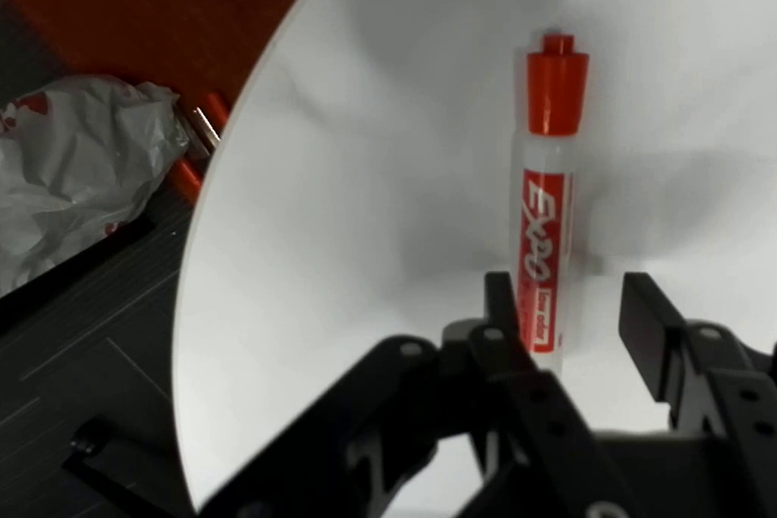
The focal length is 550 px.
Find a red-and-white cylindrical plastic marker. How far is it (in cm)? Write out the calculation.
Location: (555, 65)
Edge pixels: (520, 199), (573, 204)
Size in the image = √((573 - 520)² + (204 - 199)²) = 53 px
Real size ≈ 1.7 cm
Distance = focal length · real size / size in the image = 550 · 1.7 / 53 = 17.6 cm
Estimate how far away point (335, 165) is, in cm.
19.3
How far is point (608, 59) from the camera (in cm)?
18.1
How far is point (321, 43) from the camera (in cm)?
17.6
